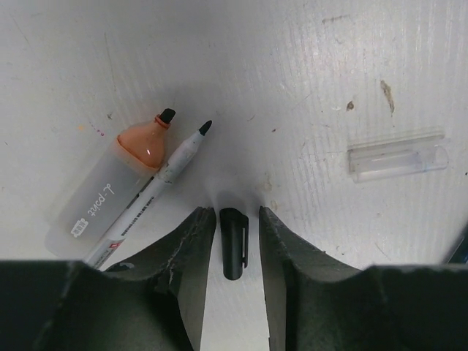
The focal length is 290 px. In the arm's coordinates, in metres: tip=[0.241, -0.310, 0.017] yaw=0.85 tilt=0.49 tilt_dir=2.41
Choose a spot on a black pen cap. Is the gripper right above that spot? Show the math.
Black pen cap: at (235, 223)
Going straight down, the gripper lands at: (234, 213)
Gap right in the image ≈ 0.000 m
Gap up in the image ≈ -0.004 m
Image right, in the arm's axes = (cos(yaw), sin(yaw)) = (cos(0.85), sin(0.85)) = (0.660, 0.751)
Image up, in the arm's axes = (-sin(yaw), cos(yaw)) = (-0.751, 0.660)
Move = gap right * image right + gap up * image up = 0.000 * (0.660, 0.751) + (-0.004) * (-0.751, 0.660) = (0.003, -0.003) m
Goal = tip + move = (0.241, -0.310) + (0.003, -0.003) = (0.244, -0.313) m
Length of the move = sqrt(0.003^2 + (-0.003)^2) = 0.004 m
Lined up (within 0.02 m)? 0.004 < 0.02, so yes
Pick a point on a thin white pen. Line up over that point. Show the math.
Thin white pen: at (115, 234)
Going straight down, the gripper lands at: (234, 213)
Gap right in the image ≈ -0.062 m
Gap up in the image ≈ -0.011 m
Image right, in the arm's axes = (cos(yaw), sin(yaw)) = (cos(0.85), sin(0.85)) = (0.660, 0.751)
Image up, in the arm's axes = (-sin(yaw), cos(yaw)) = (-0.751, 0.660)
Move = gap right * image right + gap up * image up = -0.062 * (0.660, 0.751) + (-0.011) * (-0.751, 0.660) = (-0.033, -0.054) m
Goal = tip + move = (0.241, -0.310) + (-0.033, -0.054) = (0.208, -0.364) m
Length of the move = sqrt((-0.033)^2 + (-0.054)^2) = 0.063 m
Already lined up (within 0.02 m)? 0.063 >= 0.02, so no
